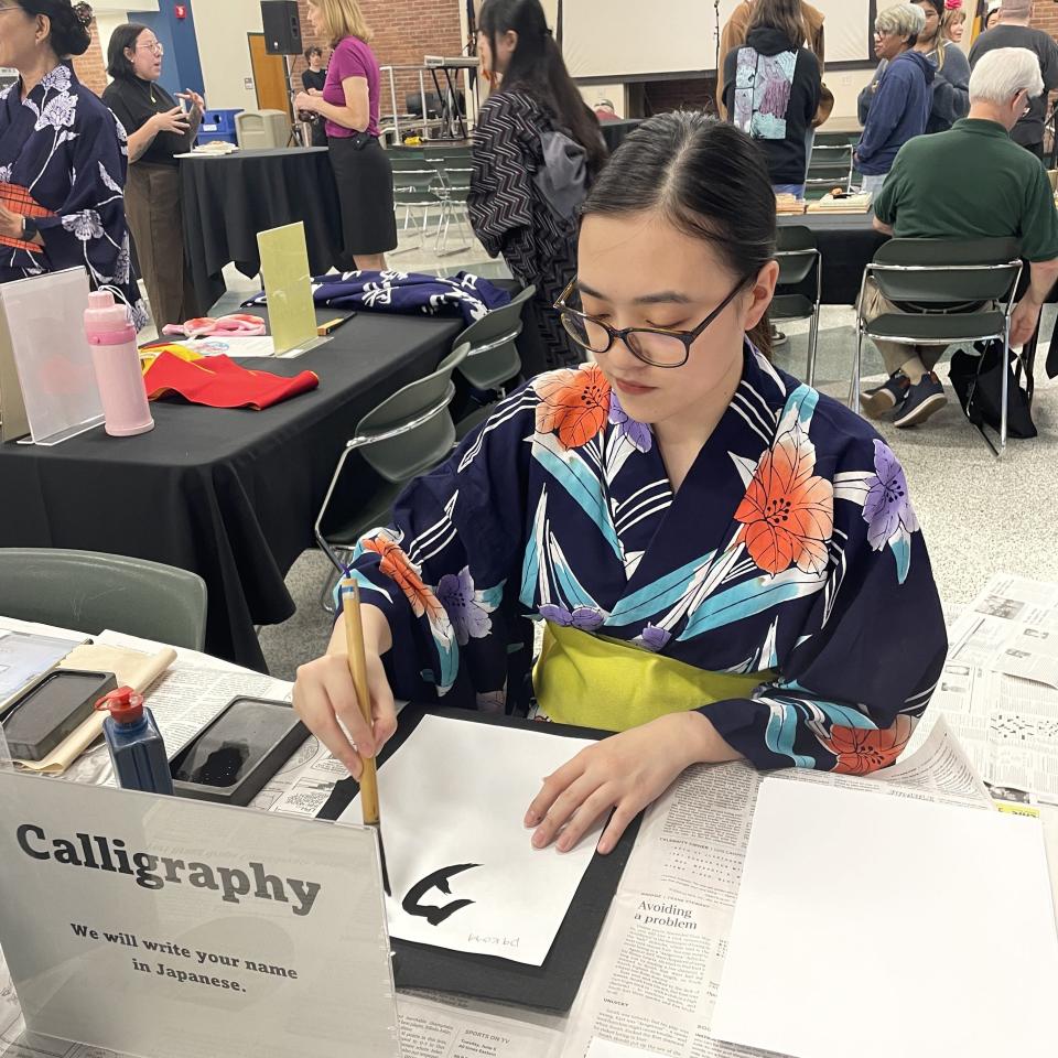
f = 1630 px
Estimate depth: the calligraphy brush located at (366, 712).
Somewhere near 49.0 in.
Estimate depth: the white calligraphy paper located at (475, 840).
Somewhere near 53.1 in.
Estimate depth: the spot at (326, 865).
Somewhere near 41.4 in.
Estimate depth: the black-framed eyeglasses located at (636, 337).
Somewhere near 57.8 in.
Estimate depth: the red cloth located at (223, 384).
Somewhere near 103.8 in.
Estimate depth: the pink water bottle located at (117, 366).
Somewhere near 93.3 in.
